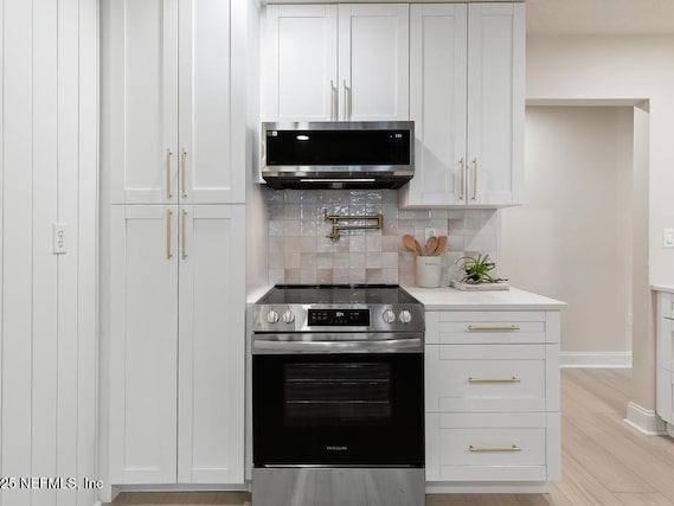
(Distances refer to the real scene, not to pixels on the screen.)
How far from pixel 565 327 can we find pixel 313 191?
284cm

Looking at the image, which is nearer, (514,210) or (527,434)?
(527,434)

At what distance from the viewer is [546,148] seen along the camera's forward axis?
14.0 ft

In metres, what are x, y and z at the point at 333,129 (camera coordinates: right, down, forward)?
(-0.02, -0.56, 2.20)

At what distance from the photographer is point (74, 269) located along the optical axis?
74.7 inches

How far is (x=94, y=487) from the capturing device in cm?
210

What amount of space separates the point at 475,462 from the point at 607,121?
3.45 m

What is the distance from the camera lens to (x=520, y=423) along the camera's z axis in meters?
2.07

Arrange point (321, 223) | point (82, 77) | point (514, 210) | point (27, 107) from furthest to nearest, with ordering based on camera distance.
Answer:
point (514, 210) → point (321, 223) → point (82, 77) → point (27, 107)

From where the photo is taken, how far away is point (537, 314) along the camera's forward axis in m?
2.07

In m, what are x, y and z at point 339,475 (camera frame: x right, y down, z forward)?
(0.01, 0.92, 2.01)

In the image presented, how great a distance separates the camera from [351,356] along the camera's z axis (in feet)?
6.60

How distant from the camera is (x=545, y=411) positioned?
2.06 meters

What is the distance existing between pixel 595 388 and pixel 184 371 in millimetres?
3175

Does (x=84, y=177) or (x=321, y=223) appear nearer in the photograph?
(x=84, y=177)

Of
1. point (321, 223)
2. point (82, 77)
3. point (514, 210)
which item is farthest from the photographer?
point (514, 210)

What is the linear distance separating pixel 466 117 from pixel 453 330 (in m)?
1.07

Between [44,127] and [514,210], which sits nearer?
[44,127]

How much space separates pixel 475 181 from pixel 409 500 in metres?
1.49

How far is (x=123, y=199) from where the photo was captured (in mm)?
2134

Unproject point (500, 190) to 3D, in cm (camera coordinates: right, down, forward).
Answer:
(82, -32, 242)

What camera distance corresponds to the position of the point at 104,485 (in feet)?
7.02

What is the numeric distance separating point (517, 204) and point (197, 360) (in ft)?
5.62
